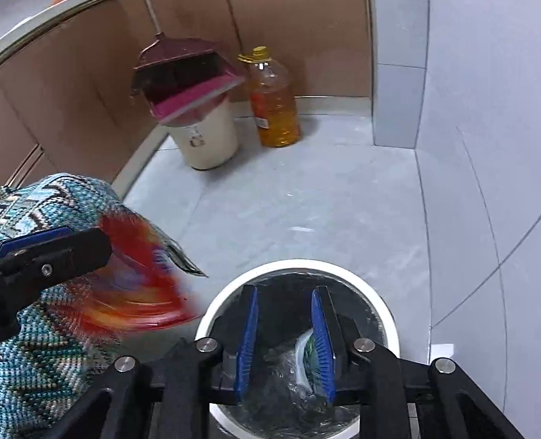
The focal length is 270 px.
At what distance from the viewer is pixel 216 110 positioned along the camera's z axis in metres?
0.78

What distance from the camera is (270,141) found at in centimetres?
92.4

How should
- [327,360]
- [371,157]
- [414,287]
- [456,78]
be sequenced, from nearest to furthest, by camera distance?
[327,360] < [456,78] < [414,287] < [371,157]

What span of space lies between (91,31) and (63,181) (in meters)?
0.85

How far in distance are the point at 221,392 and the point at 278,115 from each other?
87.1cm

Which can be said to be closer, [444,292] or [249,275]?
[249,275]

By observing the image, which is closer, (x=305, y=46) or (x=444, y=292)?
(x=444, y=292)

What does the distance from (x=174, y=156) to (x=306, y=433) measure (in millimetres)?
1049

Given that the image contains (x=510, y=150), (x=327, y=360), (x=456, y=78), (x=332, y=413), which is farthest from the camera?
(x=456, y=78)

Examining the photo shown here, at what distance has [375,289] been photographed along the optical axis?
1.835 ft

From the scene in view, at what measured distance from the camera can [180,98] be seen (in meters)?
0.71

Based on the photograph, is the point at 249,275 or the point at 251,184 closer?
the point at 249,275

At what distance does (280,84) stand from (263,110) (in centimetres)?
10.4

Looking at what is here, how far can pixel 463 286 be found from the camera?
34.1cm

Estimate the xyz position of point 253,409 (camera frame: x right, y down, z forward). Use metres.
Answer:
(-0.025, 0.246, 0.289)

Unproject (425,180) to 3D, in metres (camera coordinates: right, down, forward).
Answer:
(0.426, -0.112, 0.657)

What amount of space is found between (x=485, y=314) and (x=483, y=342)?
3.6 cm

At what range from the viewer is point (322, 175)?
31.67 inches

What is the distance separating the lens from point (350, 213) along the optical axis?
0.70 m

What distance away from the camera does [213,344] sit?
7.7 cm

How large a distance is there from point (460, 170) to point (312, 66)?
0.67m

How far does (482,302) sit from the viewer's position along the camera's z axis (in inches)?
10.49

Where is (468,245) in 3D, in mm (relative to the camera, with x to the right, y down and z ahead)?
(313, 39, 344)
